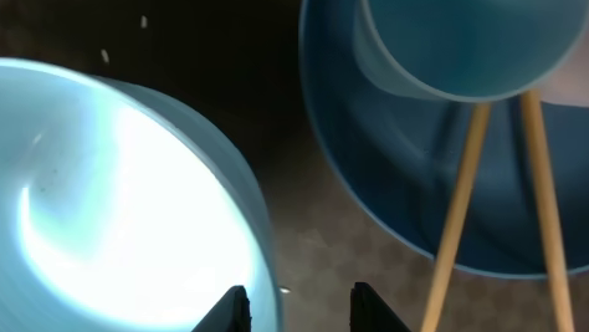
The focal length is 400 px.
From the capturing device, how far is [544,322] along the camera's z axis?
23.0 centimetres

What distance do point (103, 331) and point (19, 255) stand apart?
1.62 inches

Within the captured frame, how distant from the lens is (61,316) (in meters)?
0.15

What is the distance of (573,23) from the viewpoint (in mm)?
133

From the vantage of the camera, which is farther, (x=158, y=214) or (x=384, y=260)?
(x=384, y=260)

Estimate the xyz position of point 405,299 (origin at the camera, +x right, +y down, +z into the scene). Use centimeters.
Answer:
(6.3, 7.5, 22.6)

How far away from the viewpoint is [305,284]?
0.736 feet

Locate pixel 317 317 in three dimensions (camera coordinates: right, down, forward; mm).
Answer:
(13, 85, 226)

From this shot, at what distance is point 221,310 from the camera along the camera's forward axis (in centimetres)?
7.8

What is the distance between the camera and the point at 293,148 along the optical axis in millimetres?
219

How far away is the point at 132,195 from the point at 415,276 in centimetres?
15.9

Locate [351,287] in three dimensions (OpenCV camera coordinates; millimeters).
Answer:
(32, 68, 225)

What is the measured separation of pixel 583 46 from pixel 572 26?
0.02m

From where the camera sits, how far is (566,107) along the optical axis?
21.9 cm

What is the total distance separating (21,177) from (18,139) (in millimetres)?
16

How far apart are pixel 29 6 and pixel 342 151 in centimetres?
18.0

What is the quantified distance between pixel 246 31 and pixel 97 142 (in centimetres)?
10.8

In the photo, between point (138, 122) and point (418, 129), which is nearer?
point (138, 122)

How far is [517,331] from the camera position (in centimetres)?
23.0

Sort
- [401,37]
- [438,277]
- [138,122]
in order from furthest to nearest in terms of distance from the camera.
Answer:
[401,37] > [438,277] > [138,122]

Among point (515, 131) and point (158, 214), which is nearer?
point (158, 214)

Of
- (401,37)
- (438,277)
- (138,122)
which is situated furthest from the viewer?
(401,37)

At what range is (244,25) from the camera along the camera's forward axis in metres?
0.21
